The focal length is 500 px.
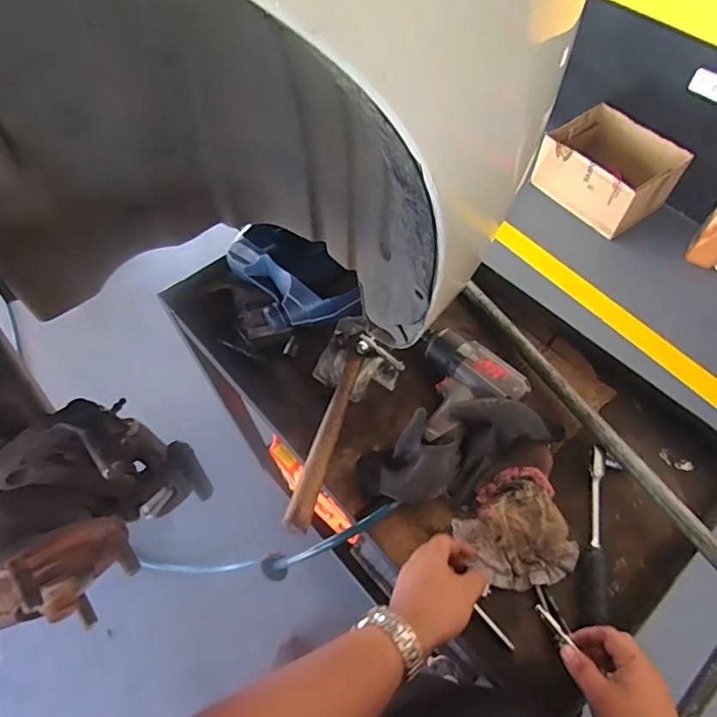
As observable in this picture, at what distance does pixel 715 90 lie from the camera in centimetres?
173.7

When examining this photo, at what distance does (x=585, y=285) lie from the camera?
1.839m

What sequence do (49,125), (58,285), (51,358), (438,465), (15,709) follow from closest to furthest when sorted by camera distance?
(49,125) → (58,285) → (438,465) → (15,709) → (51,358)

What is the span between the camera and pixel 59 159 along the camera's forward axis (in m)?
0.434

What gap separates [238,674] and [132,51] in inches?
56.21

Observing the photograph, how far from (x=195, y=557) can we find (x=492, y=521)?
3.584 feet

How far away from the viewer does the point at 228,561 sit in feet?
4.744

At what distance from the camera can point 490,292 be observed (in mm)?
838

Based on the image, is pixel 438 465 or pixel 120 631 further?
pixel 120 631

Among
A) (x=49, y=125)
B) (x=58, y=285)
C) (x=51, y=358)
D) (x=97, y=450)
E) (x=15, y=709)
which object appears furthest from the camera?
(x=51, y=358)

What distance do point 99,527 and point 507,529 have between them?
46.3cm

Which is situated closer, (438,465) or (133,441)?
(133,441)

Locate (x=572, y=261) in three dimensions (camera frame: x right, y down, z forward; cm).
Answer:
(93.4, -42.5, 218.2)

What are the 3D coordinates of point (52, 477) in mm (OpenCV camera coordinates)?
(-217, 84, 354)

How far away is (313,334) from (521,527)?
418 mm

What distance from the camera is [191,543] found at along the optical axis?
145.1 centimetres

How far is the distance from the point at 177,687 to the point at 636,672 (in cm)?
125.9

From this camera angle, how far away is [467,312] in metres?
0.834

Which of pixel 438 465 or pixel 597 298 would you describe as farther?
pixel 597 298

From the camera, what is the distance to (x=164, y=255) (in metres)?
1.891

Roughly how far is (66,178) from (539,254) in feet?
5.504

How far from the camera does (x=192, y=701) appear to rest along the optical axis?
129.7 centimetres

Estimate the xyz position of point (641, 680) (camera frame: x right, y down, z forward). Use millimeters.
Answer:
(252, 287, 446)
